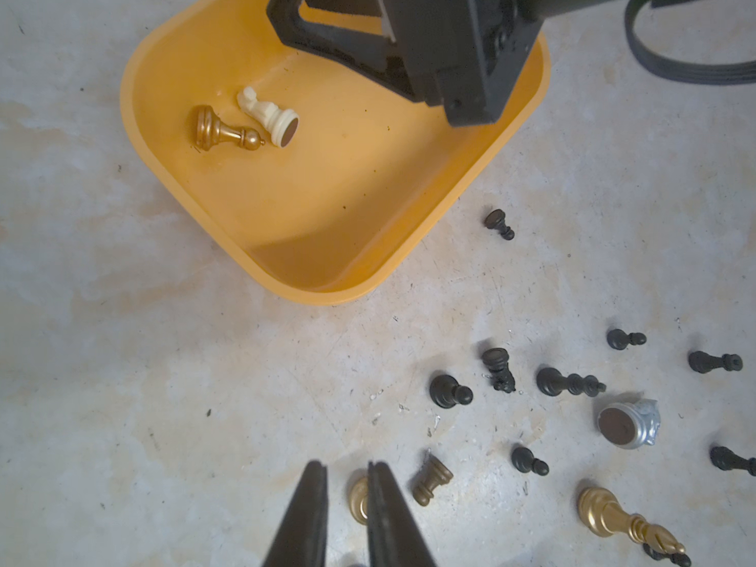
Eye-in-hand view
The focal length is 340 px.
<question>left/right distance from the fingertips to the black pawn at (450, 394)
No need to be exact. Reply in plain English.</question>
<answer>The left/right displacement of the black pawn at (450, 394) relative to the tool tip is 8 cm right.</answer>
<question>Which gripper-frame move puts the fingers right at the gold pawn at (214, 131)? No need to be exact. Reply in plain English.</question>
<answer>The three-part move needed to put the fingertips on the gold pawn at (214, 131) is 7 cm left, 6 cm up and 17 cm forward.</answer>
<question>Determine if the end effector, advanced 20 cm along its pointing direction, would still be short of the black pawn at (450, 394). Return a boolean.</question>
<answer>False</answer>
